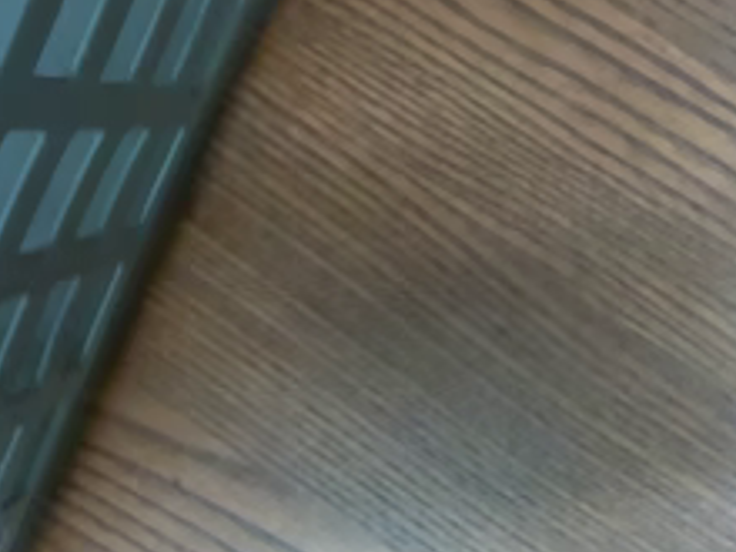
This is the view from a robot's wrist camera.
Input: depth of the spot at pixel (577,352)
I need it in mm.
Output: 296 millimetres from the camera.
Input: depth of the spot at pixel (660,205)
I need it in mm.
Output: 285 millimetres from the camera.
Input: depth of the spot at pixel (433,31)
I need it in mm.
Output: 300 millimetres from the camera.
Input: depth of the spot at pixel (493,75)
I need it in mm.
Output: 296 millimetres from the camera.
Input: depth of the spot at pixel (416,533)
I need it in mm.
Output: 314 millimetres from the camera.
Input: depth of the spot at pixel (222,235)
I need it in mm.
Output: 323 millimetres from the camera.
